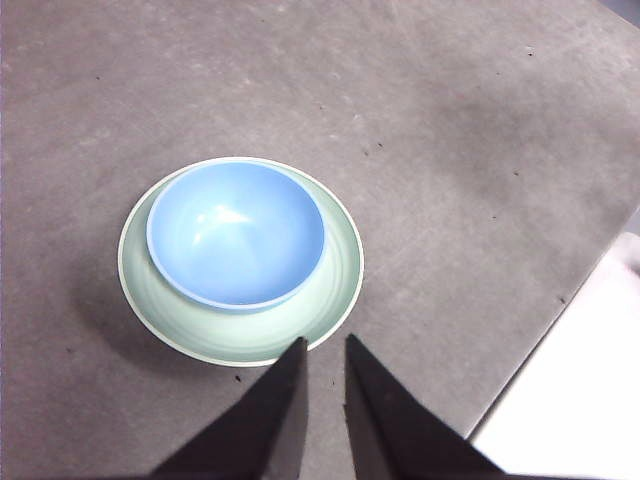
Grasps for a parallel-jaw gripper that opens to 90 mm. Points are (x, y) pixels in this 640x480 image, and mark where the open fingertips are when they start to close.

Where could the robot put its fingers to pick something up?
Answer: [[109, 288], [225, 257]]

